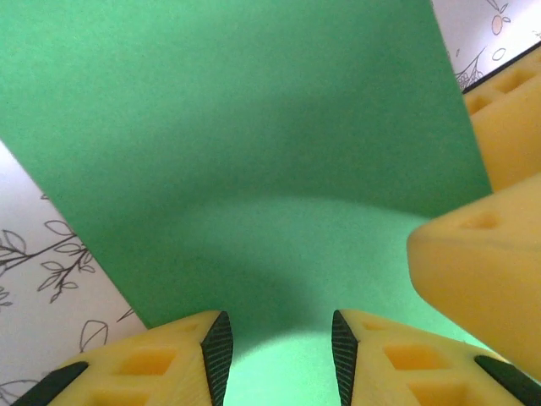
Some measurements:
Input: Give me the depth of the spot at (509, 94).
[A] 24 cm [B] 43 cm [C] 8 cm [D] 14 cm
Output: C
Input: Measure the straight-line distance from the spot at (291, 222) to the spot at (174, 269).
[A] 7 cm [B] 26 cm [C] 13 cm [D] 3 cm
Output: D
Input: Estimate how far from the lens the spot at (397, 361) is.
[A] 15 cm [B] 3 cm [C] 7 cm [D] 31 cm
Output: C
